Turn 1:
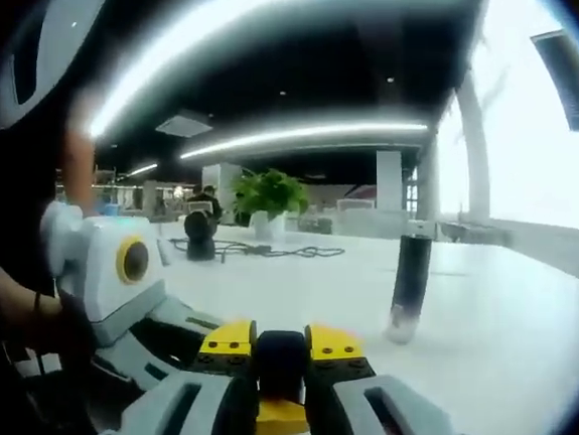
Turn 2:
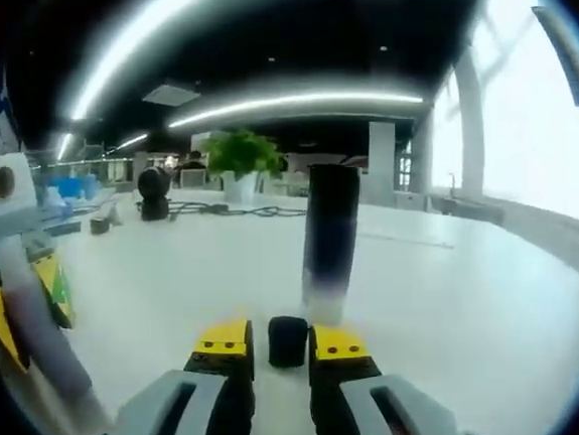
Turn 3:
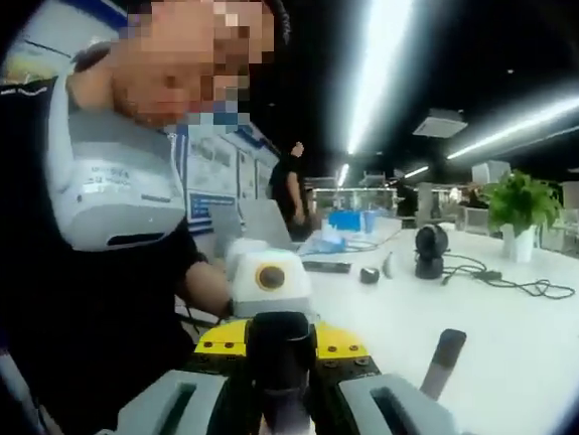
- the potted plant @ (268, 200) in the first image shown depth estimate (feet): 2.8
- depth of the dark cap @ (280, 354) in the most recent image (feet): 0.3
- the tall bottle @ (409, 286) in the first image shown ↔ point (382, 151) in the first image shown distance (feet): 16.8
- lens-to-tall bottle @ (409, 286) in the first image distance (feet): 0.6
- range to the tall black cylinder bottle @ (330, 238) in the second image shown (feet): 0.5
